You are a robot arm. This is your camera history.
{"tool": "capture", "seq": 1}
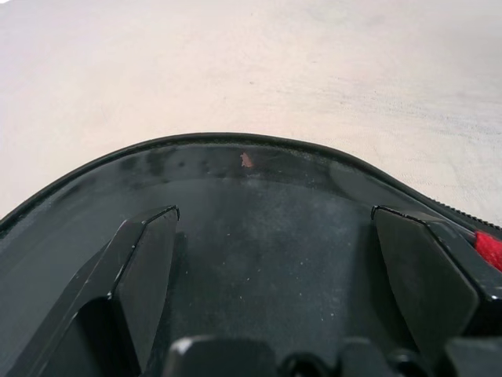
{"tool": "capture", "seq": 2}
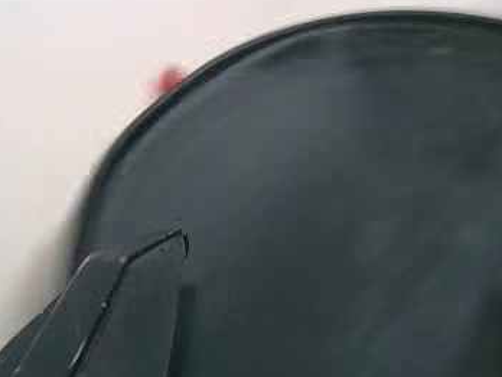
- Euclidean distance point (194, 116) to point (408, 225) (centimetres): 6.9
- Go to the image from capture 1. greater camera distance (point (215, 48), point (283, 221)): point (215, 48)
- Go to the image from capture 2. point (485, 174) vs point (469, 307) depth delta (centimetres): 3.2
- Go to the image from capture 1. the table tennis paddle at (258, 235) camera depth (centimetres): 11.0
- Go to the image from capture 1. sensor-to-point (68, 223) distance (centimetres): 11.6
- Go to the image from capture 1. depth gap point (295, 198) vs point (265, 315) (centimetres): 2.7
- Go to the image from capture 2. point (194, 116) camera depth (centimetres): 16.3
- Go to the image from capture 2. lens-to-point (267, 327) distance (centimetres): 10.8
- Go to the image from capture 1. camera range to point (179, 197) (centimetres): 12.4
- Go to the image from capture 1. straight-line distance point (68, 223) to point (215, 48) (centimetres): 17.7
